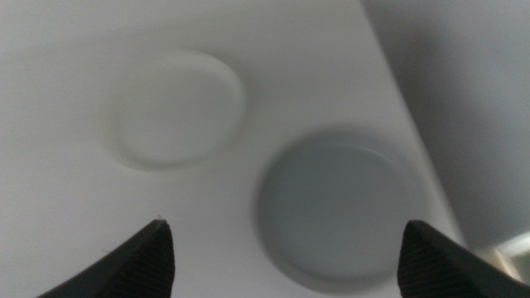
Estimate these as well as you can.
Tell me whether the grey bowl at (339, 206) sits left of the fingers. no
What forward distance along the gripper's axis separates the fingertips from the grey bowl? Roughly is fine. 27 cm
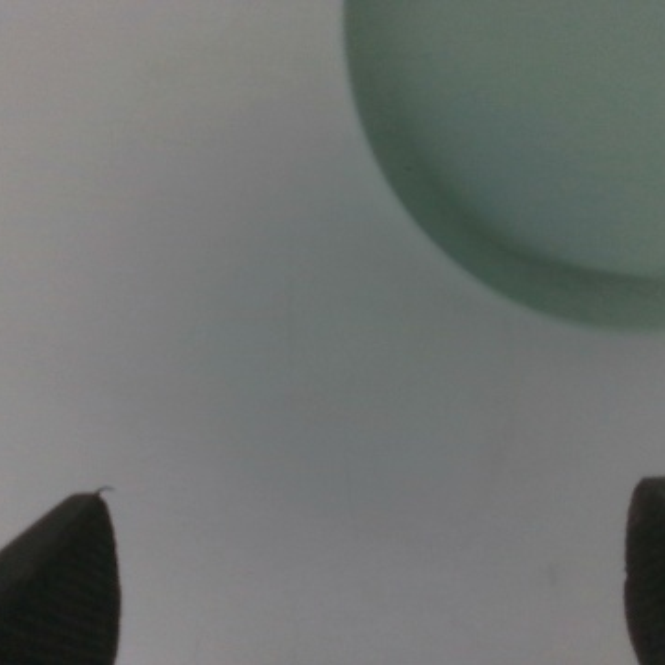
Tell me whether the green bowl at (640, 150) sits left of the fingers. no
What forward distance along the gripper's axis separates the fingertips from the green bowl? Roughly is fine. 18 cm
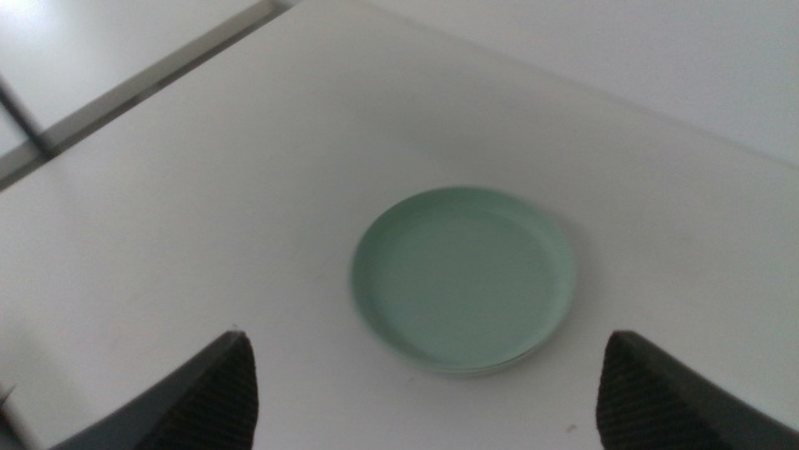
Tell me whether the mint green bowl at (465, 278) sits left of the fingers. no
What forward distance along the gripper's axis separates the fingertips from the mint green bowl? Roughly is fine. 34 cm
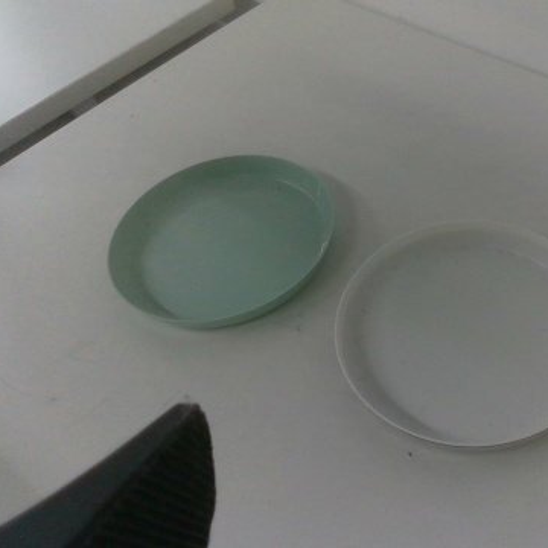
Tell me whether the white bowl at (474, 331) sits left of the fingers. no
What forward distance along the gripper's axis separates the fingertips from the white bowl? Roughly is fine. 35 cm
